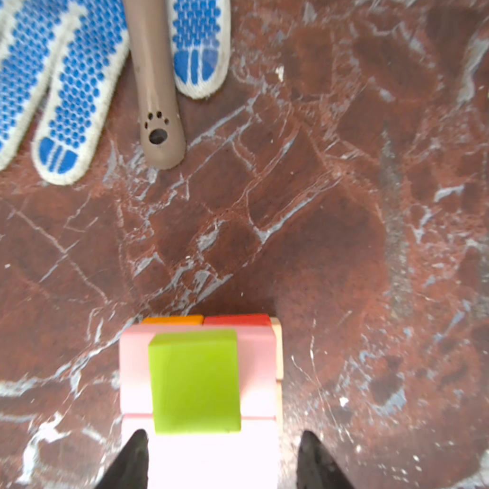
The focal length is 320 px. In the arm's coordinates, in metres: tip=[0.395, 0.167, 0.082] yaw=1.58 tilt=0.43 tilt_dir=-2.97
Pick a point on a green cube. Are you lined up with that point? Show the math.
Green cube: at (191, 359)
Where the gripper would land: (219, 419)
Error right in the picture ≈ -0.009 m
Error up in the picture ≈ 0.019 m
Picture right, in the arm's axes = (cos(yaw), sin(yaw)) = (cos(1.58), sin(1.58)) = (-0.009, 1.000)
Picture up, in the arm's axes = (-sin(yaw), cos(yaw)) = (-1.000, -0.009)
Move = error right × picture right + error up × picture up = -0.009 × (-0.009, 1.000) + 0.019 × (-1.000, -0.009) = (-0.019, -0.009) m
Goal = tip + move = (0.395, 0.167) + (-0.019, -0.009) = (0.376, 0.158) m
Distance to move = √((-0.019)² + (-0.009)²) = 0.021 m
Lined up (within 0.02 m)? 0.021 ≥ 0.02, so no
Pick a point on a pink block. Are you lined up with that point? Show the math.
Pink block: at (254, 337)
Where the gripper would land: (219, 419)
Error right in the picture ≈ 0.012 m
Error up in the picture ≈ 0.023 m
Picture right, in the arm's axes = (cos(yaw), sin(yaw)) = (cos(1.58), sin(1.58)) = (-0.009, 1.000)
Picture up, in the arm's axes = (-sin(yaw), cos(yaw)) = (-1.000, -0.009)
Move = error right × picture right + error up × picture up = 0.012 × (-0.009, 1.000) + 0.023 × (-1.000, -0.009) = (-0.023, 0.012) m
Goal = tip + move = (0.395, 0.167) + (-0.023, 0.012) = (0.372, 0.179) m
Distance to move = √((-0.023)² + 0.012²) = 0.026 m
Lined up (within 0.02 m)? 0.026 ≥ 0.02, so no
